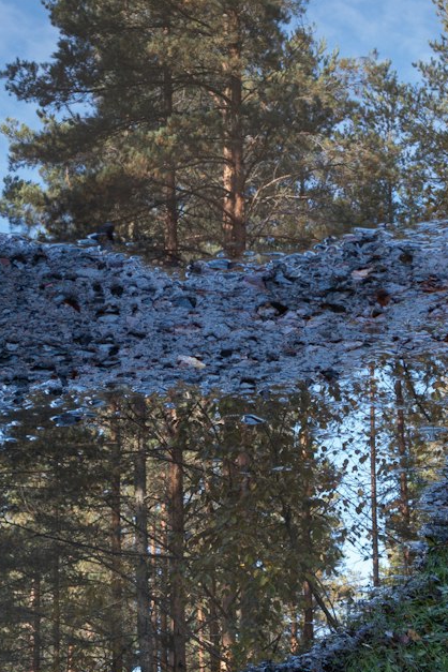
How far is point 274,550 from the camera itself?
492cm

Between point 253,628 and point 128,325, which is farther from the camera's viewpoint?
point 128,325

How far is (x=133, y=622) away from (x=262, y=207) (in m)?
5.36

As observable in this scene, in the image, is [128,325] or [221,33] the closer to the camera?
[128,325]

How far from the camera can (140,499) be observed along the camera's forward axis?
5248mm

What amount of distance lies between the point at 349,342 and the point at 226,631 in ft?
7.22

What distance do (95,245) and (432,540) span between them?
360 cm

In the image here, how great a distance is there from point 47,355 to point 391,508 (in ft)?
7.82

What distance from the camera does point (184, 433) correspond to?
5.61 metres

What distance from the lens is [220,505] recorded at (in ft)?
17.0

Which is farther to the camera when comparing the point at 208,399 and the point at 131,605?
the point at 208,399

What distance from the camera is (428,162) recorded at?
403 inches

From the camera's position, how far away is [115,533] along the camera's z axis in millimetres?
4971

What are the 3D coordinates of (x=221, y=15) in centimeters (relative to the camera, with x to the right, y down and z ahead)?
(-3, -348, 1088)

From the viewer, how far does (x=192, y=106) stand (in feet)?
36.1

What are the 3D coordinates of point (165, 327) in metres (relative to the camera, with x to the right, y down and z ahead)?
(-0.38, -0.06, 6.43)

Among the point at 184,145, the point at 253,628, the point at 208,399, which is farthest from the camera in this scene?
the point at 184,145

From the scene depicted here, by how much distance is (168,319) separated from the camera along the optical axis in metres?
6.48

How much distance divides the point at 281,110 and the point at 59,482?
6.99 m

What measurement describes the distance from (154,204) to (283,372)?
11.5 ft

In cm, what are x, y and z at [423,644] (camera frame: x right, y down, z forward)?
(77, 120, 397)

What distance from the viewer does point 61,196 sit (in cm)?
1026

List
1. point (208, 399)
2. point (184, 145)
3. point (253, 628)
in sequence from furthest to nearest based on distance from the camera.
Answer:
point (184, 145)
point (208, 399)
point (253, 628)
